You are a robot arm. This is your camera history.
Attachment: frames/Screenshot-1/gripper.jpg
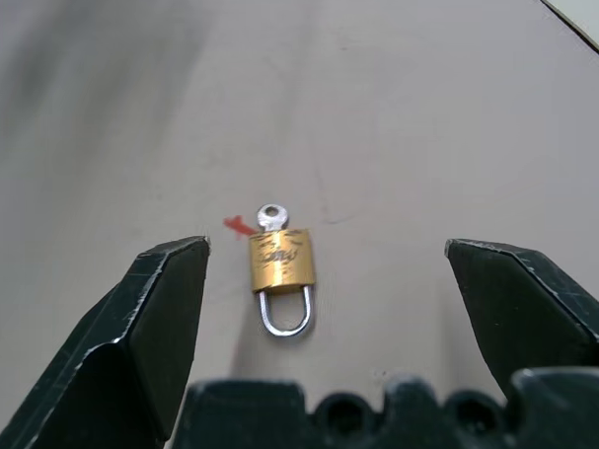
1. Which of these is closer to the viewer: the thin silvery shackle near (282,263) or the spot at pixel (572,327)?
The spot at pixel (572,327).
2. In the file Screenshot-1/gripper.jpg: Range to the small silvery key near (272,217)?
Approximately 153mm.
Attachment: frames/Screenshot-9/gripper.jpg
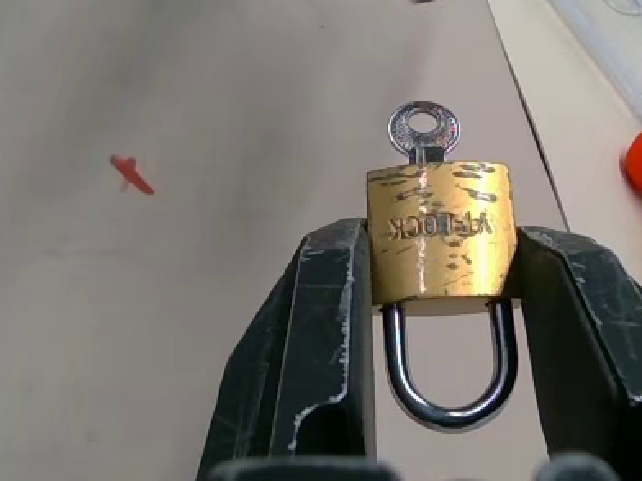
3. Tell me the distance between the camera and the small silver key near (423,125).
Approximately 112mm.
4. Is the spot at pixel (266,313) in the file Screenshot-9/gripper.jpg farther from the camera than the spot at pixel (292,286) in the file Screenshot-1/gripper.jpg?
No.
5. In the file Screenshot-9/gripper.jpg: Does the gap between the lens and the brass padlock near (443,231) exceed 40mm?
Yes.
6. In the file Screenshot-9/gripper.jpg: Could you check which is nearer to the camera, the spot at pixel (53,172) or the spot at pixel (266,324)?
The spot at pixel (266,324).
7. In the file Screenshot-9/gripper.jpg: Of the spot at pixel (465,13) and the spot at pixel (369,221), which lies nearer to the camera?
The spot at pixel (369,221).
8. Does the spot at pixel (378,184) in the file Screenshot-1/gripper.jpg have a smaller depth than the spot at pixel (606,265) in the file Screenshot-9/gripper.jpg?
No.
